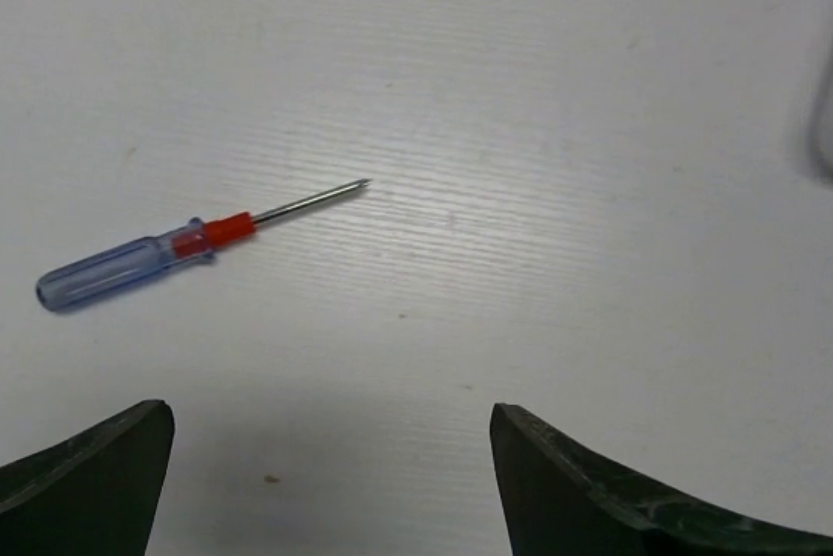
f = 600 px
Right or left: which way to slide the gripper toward the screwdriver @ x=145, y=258? Answer: left
What is the depth gap between the gripper fingertips and the screwdriver, along the approach direction only? Answer: 4.6 inches
